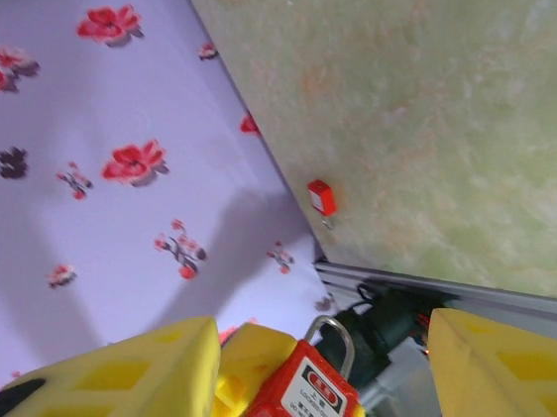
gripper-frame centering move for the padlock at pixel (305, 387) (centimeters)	left by 1 / down by 8
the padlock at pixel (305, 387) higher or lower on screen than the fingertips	lower
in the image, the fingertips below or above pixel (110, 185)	below
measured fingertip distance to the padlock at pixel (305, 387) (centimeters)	9
